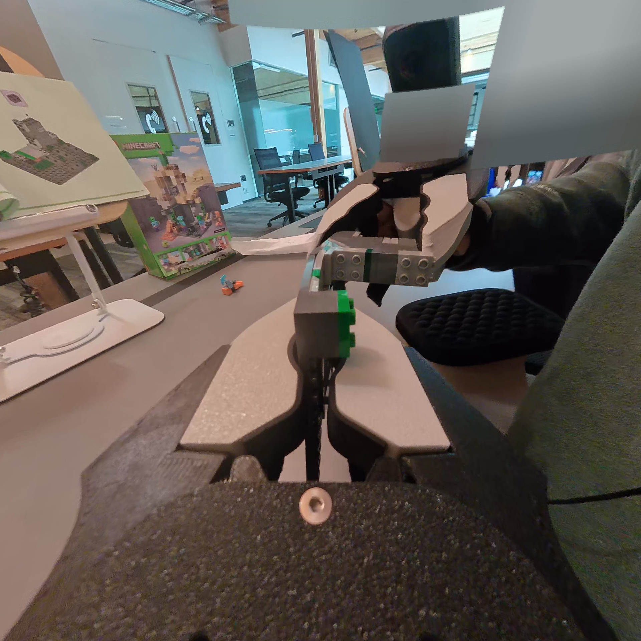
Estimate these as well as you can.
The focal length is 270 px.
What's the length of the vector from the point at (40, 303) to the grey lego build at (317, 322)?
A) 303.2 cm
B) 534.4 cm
A
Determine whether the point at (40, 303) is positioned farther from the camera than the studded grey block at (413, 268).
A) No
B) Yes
B
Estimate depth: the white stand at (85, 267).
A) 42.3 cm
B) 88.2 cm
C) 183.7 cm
A
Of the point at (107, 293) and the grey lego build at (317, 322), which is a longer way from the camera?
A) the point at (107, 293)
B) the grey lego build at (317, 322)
A
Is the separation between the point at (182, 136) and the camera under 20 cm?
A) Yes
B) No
B
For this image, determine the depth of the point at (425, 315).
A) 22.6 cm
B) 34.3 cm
B
